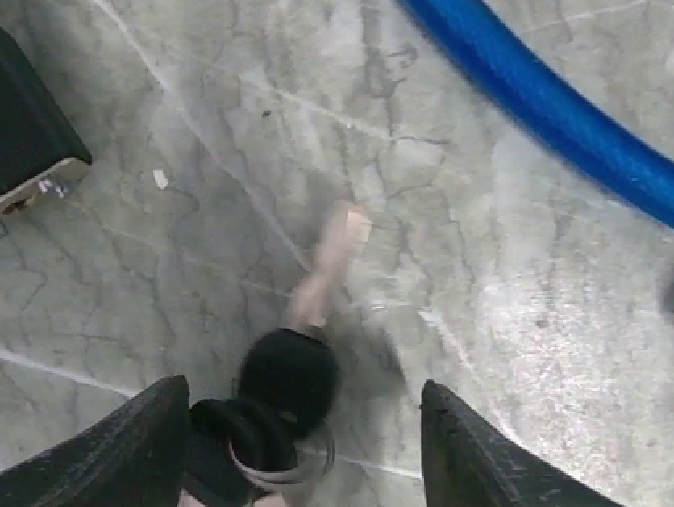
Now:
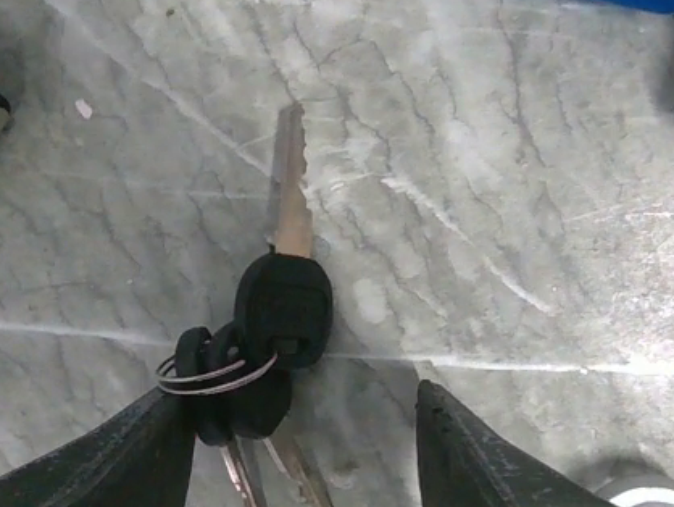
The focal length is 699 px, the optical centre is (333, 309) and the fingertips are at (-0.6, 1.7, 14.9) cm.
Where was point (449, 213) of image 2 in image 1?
[469, 354]
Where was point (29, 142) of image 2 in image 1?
[98, 196]
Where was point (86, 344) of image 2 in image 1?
[103, 397]
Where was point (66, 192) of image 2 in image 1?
[122, 251]
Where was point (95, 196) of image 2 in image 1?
[150, 261]
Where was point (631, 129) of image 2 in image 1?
[636, 319]
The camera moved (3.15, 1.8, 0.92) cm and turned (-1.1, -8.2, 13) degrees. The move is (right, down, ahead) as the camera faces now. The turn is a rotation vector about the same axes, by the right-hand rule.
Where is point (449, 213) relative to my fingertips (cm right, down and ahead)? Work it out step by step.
Same point in image 1: (469, 354)
Lens distortion: small
Corrected for the turn = (469, 354) rotated by (1.1, 8.2, -13) degrees = (581, 298)
Disparity in x = 581 - 449 = 132 px
Pixels from centre = 581 - 333 = 248 px
Depth = (focal length * move right - pixels from centre * move ahead) / disparity = (699 * 3.15 - 248 * 0.92) / 132 = (2201.85 - 228.16) / 132 = 1973.69 / 132 = 15.0 cm
Right of the camera = (x - centre x) * depth / focal length = (449 - 333) * 15.0 / 699 = 2.5 cm
Down from the camera = (y - centre y) * depth / focal length = (213 - 309) * 15.0 / 699 = -2.1 cm
Offset = (right, down, depth) - fingertips = (2.5, -2.1, 15.0) - (-0.6, 1.7, 14.9) = (3.1, -3.8, 0.1) cm
If I closed now, would that point be between the fingertips? no
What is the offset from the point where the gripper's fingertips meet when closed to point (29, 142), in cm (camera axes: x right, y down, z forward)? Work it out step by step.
Same point in image 1: (98, 196)
Lens distortion: small
Corrected for the turn = (98, 196) rotated by (1.1, 8.2, -13) degrees = (184, 230)
Disparity in x = 184 - 29 = 155 px
Pixels from centre = 184 - 333 = -149 px
Depth = (focal length * move right - pixels from centre * move ahead) / disparity = (699 * 3.15 - (-149) * 0.92) / 155 = (2201.85 - (-137.08)) / 155 = 2338.93 / 155 = 15.1 cm
Right of the camera = (x - centre x) * depth / focal length = (29 - 333) * 15.1 / 699 = -6.6 cm
Down from the camera = (y - centre y) * depth / focal length = (142 - 309) * 15.1 / 699 = -3.6 cm
Offset = (right, down, depth) - fingertips = (-6.6, -3.6, 15.1) - (-0.6, 1.7, 14.9) = (-6.0, -5.3, 0.2) cm
If I closed now, would that point be between the fingertips? no
